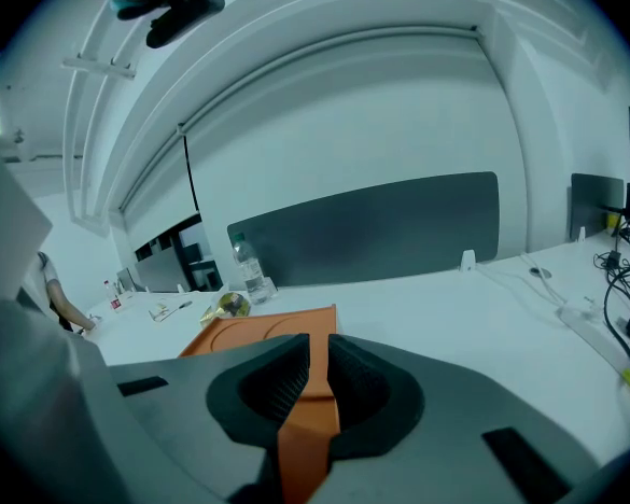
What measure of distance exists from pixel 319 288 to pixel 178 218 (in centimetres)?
121.8

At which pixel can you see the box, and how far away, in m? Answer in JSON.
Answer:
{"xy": [263, 332], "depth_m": 0.242}

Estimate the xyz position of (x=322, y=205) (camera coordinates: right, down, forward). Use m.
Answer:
(0.020, -0.123, 0.420)

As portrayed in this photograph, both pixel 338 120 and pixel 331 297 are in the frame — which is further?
pixel 338 120

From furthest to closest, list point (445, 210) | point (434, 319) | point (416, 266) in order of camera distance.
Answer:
point (416, 266)
point (445, 210)
point (434, 319)

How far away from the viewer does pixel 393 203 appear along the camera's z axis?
371 mm

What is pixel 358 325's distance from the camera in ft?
1.02

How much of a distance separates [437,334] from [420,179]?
0.34 meters

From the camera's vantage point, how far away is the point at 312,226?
447mm

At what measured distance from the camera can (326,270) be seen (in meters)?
0.49

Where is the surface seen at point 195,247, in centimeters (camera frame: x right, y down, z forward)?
(-157.3, -7.1, 187.9)

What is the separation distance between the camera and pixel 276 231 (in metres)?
0.48

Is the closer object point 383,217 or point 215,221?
point 383,217

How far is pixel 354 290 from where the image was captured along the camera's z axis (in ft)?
1.45

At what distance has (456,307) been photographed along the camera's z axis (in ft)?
0.86

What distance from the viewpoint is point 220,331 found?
0.865ft

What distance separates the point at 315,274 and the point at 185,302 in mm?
640

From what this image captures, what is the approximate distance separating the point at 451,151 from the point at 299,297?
0.79 m
